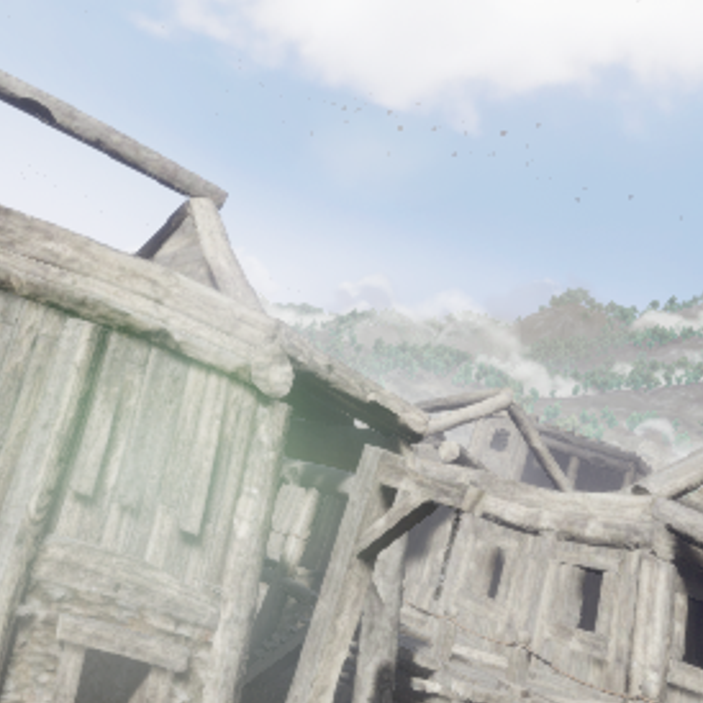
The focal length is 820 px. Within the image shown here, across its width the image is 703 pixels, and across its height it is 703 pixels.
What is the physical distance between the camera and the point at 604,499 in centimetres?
1438

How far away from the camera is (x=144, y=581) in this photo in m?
8.65

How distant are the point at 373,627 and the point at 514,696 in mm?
2433

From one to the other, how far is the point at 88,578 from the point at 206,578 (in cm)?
126

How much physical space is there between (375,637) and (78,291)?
5307 mm

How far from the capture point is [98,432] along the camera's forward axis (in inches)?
331

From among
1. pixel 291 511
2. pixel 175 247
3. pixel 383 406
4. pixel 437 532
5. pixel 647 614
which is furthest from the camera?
pixel 291 511

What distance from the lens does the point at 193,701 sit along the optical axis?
8.95 m

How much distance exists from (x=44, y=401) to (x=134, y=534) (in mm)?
1651

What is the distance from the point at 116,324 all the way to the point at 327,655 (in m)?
3.78

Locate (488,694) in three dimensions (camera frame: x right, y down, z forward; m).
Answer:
(1.68, 4.15, 11.16)

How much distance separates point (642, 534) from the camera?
43.7 ft

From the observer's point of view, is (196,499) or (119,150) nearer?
(196,499)

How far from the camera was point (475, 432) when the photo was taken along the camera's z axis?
38.9 meters

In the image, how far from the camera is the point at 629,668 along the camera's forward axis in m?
12.8

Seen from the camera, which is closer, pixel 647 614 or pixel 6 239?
pixel 6 239

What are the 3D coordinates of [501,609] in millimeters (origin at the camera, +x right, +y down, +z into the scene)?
(2572, 4349, 15373)

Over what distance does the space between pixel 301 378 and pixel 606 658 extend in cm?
678

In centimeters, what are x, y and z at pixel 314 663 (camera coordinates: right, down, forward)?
(-33, 251, 729)

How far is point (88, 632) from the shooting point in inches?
326

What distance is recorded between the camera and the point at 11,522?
792cm

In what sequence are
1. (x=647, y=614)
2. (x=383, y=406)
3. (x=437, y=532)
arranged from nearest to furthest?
(x=383, y=406), (x=647, y=614), (x=437, y=532)

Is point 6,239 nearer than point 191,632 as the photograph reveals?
Yes
